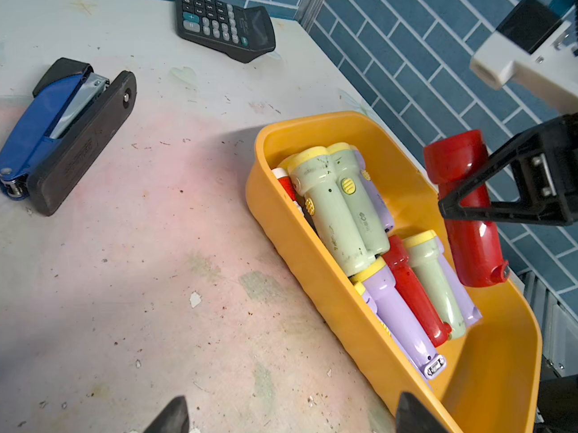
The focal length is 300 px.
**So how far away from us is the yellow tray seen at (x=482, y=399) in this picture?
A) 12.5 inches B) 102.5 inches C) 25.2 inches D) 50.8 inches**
A) 12.5 inches

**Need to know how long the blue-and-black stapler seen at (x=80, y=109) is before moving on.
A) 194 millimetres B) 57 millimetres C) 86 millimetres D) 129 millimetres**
D) 129 millimetres

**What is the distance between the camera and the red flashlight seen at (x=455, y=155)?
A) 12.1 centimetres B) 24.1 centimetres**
B) 24.1 centimetres

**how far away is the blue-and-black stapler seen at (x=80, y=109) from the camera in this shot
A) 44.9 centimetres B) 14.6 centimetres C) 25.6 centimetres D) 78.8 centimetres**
C) 25.6 centimetres

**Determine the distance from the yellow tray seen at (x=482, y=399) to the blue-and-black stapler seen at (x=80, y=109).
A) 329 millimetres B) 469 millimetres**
B) 469 millimetres

